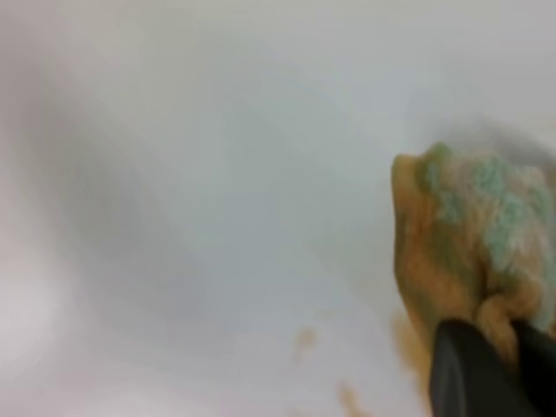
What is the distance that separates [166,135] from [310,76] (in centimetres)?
5.5

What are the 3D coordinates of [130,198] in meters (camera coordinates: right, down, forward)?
(-0.050, -0.009, 0.191)

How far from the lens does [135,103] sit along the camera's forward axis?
7.58 inches

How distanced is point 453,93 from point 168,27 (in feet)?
0.332

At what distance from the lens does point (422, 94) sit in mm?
156

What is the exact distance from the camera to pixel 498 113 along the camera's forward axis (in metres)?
0.150

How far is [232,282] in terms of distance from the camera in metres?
0.175

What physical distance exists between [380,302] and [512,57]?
79 mm

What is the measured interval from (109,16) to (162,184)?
69 millimetres

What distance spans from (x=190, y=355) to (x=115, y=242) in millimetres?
50

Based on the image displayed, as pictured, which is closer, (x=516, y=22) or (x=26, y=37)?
(x=516, y=22)

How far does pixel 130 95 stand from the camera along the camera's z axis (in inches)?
7.62

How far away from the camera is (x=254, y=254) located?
0.173 m

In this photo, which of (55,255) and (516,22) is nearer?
(516,22)

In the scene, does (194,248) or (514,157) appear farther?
(194,248)

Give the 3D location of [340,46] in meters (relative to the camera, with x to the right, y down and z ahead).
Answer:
(0.022, -0.056, 0.167)

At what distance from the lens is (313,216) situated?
167 millimetres

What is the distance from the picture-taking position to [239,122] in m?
0.177

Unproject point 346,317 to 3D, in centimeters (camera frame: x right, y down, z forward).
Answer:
(2.4, 2.9, 16.1)

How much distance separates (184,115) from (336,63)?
0.055 metres

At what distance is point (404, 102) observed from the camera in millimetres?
158
